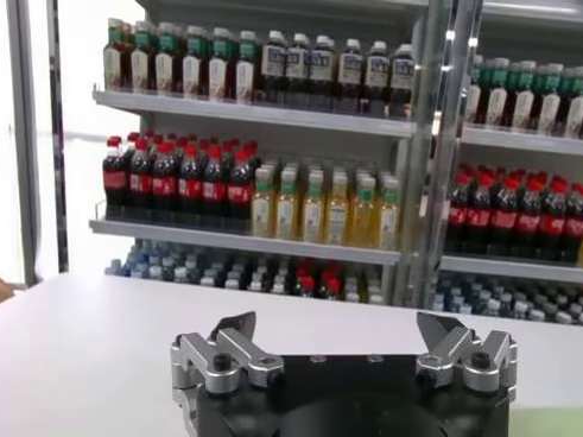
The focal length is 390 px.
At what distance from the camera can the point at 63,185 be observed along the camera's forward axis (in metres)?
1.06

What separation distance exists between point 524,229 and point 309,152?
2.411 feet

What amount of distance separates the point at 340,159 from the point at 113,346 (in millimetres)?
1096

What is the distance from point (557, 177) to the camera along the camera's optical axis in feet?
3.94

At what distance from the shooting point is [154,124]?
1443 millimetres

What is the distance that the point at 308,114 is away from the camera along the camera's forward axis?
41.59 inches

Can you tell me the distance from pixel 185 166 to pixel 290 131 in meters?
0.43

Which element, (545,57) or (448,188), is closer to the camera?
(448,188)

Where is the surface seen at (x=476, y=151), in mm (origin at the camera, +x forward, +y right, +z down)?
(1346, 654, -237)

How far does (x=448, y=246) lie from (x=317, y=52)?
0.65 m

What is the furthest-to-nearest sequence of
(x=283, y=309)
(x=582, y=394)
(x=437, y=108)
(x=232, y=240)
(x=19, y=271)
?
(x=19, y=271) → (x=232, y=240) → (x=437, y=108) → (x=283, y=309) → (x=582, y=394)

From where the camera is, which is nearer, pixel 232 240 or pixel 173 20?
pixel 232 240

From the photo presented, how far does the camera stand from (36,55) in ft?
5.75

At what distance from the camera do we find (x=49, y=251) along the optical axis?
6.430ft

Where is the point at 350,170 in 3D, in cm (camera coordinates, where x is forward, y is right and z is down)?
(122.0, 18.7, -15.0)

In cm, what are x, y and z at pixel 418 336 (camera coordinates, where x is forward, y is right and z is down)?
(49.9, 16.6, 15.4)

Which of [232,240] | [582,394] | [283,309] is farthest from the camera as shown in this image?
[232,240]

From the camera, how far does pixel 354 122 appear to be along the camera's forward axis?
41.25 inches

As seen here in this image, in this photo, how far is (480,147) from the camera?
1338 mm

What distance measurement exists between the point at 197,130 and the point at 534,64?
1.08 meters

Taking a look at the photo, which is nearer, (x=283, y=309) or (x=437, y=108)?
(x=283, y=309)

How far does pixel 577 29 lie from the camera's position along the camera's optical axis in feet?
3.50

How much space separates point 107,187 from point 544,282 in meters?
1.47
